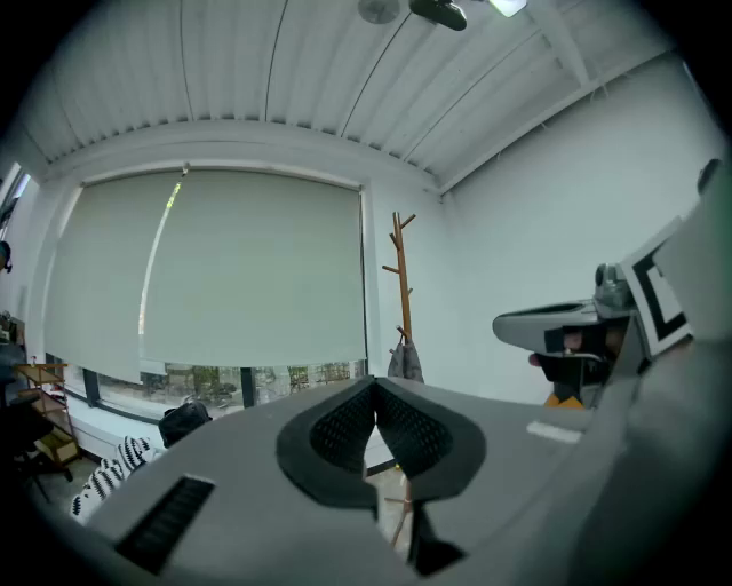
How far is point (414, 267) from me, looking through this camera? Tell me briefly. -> 1.49 m from the camera.
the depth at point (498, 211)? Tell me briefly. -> Point (498, 211) sits about 1.38 m away.
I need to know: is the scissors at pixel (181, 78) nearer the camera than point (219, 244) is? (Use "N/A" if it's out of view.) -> N/A
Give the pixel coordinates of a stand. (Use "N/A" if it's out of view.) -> (403, 286)
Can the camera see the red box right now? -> No.
